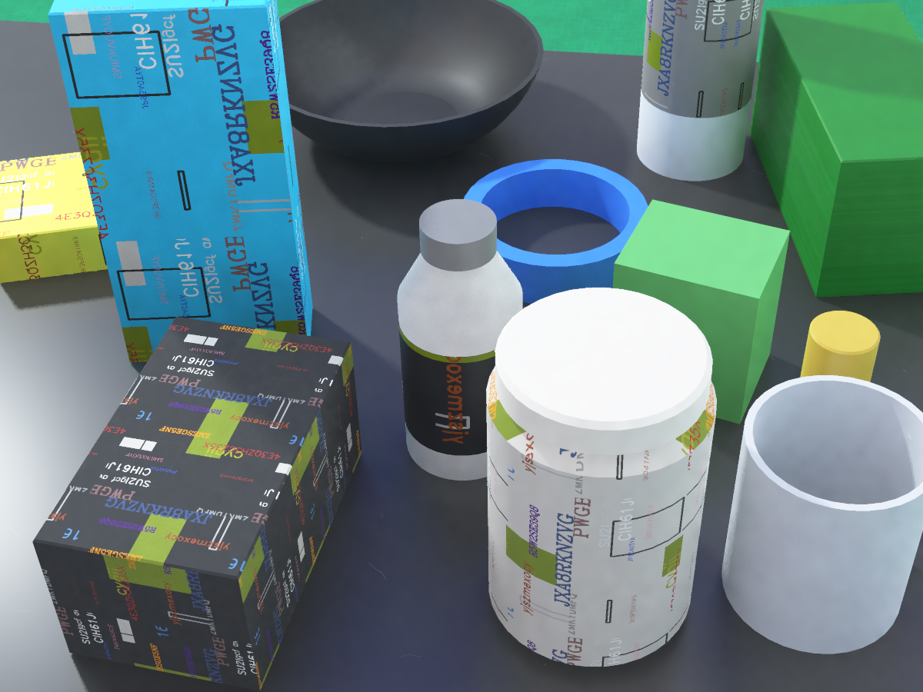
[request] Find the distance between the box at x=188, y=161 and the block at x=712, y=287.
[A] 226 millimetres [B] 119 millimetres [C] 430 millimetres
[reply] [A]
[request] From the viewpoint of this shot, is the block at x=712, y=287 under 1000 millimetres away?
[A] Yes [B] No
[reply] [A]
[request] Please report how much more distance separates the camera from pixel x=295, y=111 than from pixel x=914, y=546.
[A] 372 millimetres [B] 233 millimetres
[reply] [B]
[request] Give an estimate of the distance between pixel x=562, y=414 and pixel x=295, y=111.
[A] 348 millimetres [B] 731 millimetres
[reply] [A]
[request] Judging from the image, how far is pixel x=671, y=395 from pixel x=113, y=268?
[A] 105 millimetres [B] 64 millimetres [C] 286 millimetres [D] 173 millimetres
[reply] [C]
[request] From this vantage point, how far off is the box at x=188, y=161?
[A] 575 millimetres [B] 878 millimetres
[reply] [A]
